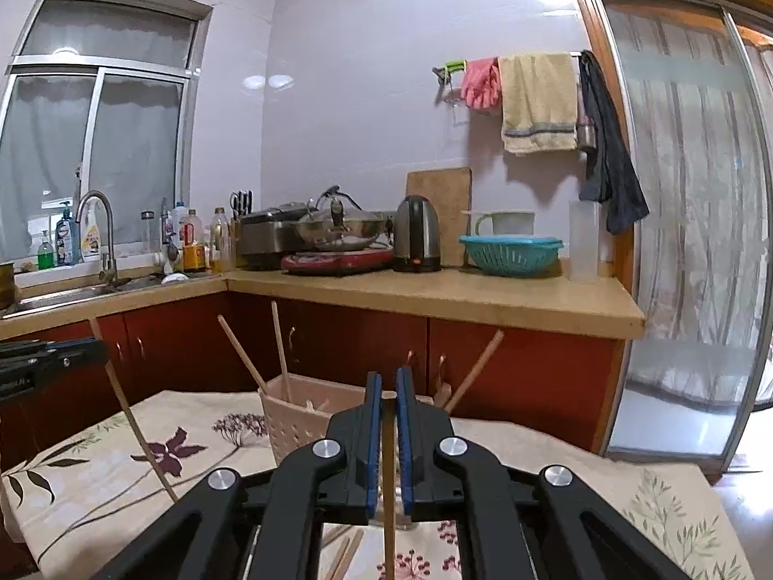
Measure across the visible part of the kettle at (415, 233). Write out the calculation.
True size ≈ 13.7 cm
Edge pixels: (393, 233), (439, 233)
Size in the image = 439 − 393 = 46 px
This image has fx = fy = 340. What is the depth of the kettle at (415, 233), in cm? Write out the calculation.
Depth = focal length × true size ÷ size in the image = 340 × 13.7 ÷ 46 = 101.3 cm
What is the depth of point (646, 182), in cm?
94.2
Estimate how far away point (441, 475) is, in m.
0.071
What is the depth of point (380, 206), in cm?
134.8
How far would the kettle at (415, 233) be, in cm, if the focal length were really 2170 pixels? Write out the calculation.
Depth = focal length × true size ÷ size in the image = 2170 × 13.7 ÷ 46 = 646.3 cm
